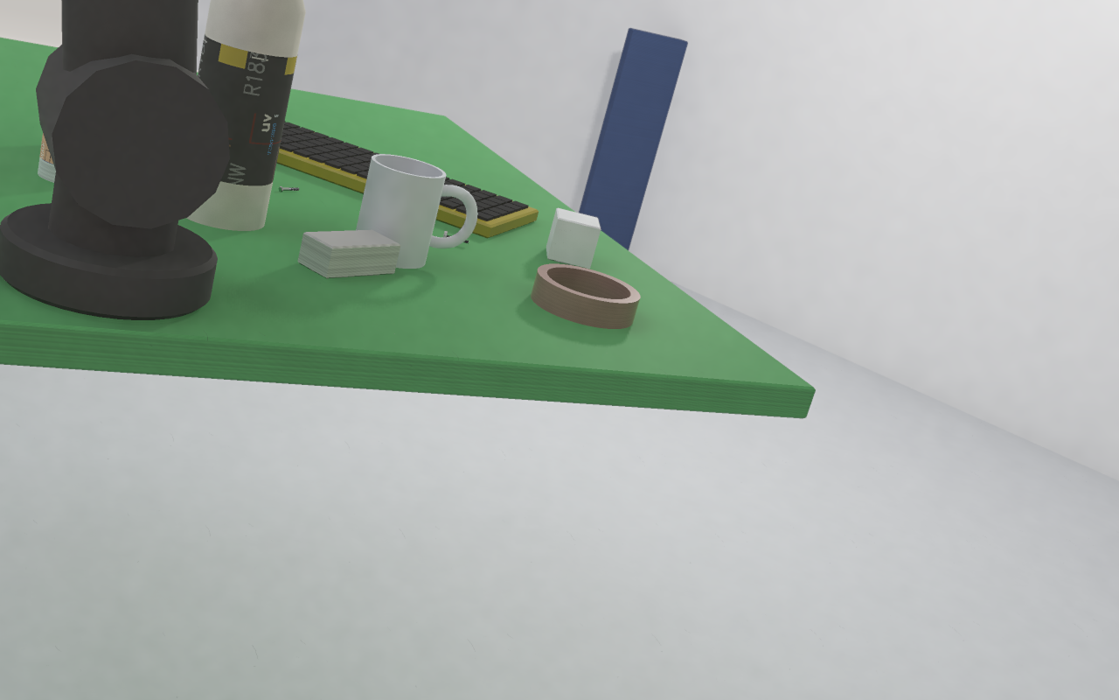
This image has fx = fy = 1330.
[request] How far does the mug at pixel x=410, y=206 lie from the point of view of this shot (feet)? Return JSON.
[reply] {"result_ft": 3.7}
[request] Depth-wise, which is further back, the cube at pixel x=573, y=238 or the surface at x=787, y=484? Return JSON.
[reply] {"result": "surface at x=787, y=484"}
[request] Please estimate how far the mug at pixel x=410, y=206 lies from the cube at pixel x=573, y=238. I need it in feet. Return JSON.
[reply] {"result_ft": 0.7}
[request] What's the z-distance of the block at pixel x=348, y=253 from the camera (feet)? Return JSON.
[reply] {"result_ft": 3.5}
